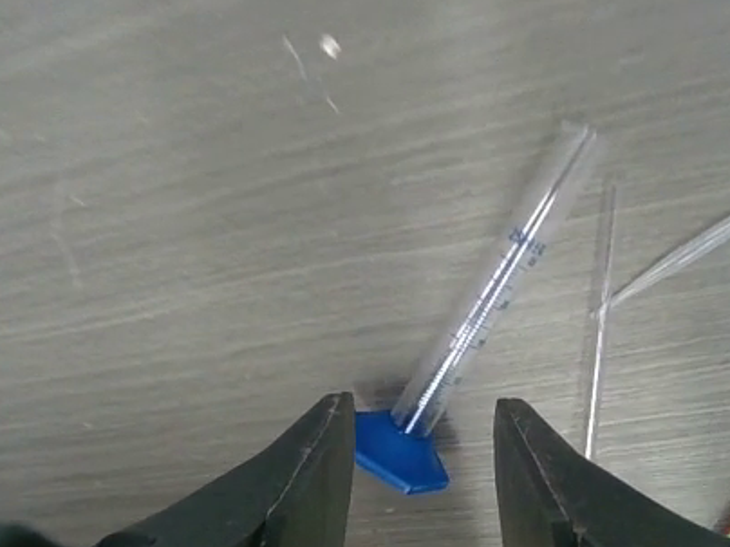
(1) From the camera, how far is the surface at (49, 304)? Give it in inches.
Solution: 15.5 in
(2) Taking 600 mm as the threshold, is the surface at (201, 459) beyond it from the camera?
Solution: no
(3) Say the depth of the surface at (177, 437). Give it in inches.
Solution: 15.2 in
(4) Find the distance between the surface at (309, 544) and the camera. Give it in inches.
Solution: 3.7 in
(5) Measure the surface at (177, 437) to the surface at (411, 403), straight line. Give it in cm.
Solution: 13.3 cm
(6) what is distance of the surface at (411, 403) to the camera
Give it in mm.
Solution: 341 mm
